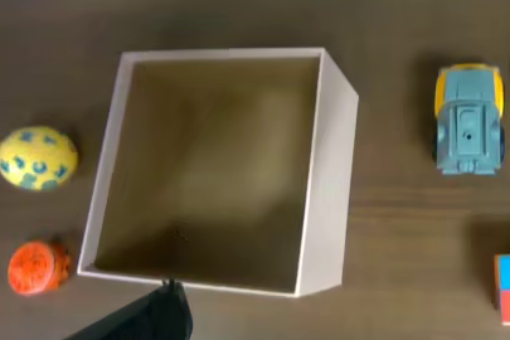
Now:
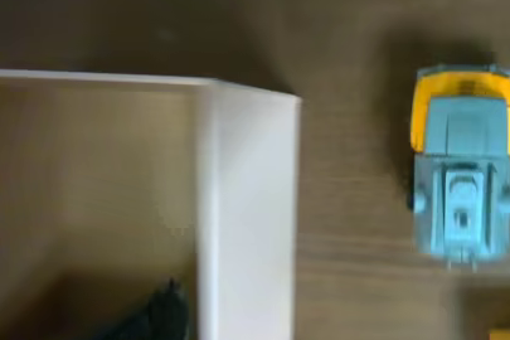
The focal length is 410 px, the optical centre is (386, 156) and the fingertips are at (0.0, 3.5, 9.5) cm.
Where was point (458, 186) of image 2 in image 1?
[464, 114]
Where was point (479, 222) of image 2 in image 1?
[478, 137]
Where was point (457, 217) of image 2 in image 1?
[465, 135]
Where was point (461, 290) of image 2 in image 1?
[470, 224]
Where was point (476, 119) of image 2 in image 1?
[474, 80]
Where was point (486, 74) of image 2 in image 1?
[481, 65]
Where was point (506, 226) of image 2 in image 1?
[497, 147]
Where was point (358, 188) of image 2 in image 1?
[396, 153]
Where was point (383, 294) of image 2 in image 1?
[412, 230]
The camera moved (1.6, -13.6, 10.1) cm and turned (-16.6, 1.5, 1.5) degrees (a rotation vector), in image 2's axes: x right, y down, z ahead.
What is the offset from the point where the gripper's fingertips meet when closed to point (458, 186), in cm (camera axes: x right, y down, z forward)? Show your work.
Match in image 1: (464, 114)
Lens distortion: small
With the camera's turn undone = (464, 114) rotated by (16.6, -1.5, -1.5) degrees = (456, -15)
Parallax in y = -15 − 186 = -201 px
Pixels from centre = -15 − 156 = -171 px
Depth = (focal length × move down − pixels from centre × move ahead) ÷ parallax = (410 × (-13.6) − (-171) × 10.1) ÷ (-201) = (-5576 − (-1727.1)) ÷ (-201) = -3848.9 ÷ (-201) = 19.1 cm
Right of the camera = (x − centre x) × depth ÷ focal length = (458 − 386) × 19.1 ÷ 410 = 3.4 cm
Down from the camera = (y − centre y) × depth ÷ focal length = (186 − 156) × 19.1 ÷ 410 = 1.4 cm
Offset = (right, down, depth) − fingertips = (3.4, 1.4, 19.1) − (0.0, 3.5, 9.5) = (3.4, -2.1, 9.6) cm
If I closed now, would that point be between the fingertips? no
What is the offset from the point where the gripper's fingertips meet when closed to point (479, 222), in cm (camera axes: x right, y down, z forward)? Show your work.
Match in image 1: (478, 137)
Lens distortion: small
With the camera's turn undone = (478, 137) rotated by (16.6, -1.5, -1.5) degrees = (470, 11)
Parallax in y = 11 − 222 = -211 px
Pixels from centre = 11 − 156 = -145 px
Depth = (focal length × move down − pixels from centre × move ahead) ÷ parallax = (410 × (-13.6) − (-145) × 10.1) ÷ (-211) = (-5576 − (-1464.5)) ÷ (-211) = -4111.5 ÷ (-211) = 19.5 cm
Right of the camera = (x − centre x) × depth ÷ focal length = (479 − 386) × 19.5 ÷ 410 = 4.4 cm
Down from the camera = (y − centre y) × depth ÷ focal length = (222 − 156) × 19.5 ÷ 410 = 3.1 cm
Offset = (right, down, depth) − fingertips = (4.4, 3.1, 19.5) − (0.0, 3.5, 9.5) = (4.4, -0.4, 10.0) cm
If I closed now, would that point be between the fingertips? no
